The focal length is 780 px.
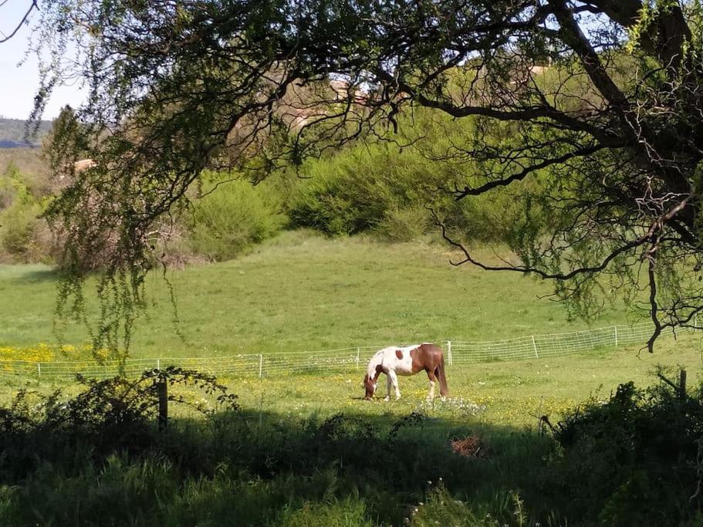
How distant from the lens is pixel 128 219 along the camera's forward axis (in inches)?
194

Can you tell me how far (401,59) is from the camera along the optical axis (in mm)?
5539

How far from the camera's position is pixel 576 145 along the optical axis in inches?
267

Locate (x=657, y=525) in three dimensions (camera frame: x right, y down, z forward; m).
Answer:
(1.71, 1.47, 4.38)

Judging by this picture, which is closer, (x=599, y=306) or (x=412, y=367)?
(x=599, y=306)

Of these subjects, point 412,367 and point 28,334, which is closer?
point 412,367

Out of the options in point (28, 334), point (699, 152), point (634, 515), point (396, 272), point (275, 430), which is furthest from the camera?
point (396, 272)

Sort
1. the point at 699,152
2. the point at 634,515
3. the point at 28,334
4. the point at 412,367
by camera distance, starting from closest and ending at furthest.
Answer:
the point at 634,515 < the point at 699,152 < the point at 412,367 < the point at 28,334

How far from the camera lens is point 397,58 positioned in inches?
219

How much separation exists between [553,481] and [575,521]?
549 mm

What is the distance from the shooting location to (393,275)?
49.3m

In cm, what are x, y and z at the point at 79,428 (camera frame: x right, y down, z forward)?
(-203, 123, 582)

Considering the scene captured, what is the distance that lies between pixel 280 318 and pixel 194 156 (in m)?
34.4

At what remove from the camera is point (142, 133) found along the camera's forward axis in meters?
5.20

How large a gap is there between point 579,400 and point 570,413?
8.47 meters

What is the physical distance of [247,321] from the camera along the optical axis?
127ft

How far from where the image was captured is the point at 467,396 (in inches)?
688

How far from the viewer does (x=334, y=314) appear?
3997cm

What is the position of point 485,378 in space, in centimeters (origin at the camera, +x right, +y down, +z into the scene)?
(390, 334, 2267)

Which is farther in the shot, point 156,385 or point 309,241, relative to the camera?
point 309,241

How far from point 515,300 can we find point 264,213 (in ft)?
72.6

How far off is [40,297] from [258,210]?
1612 cm

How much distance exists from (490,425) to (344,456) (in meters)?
5.55
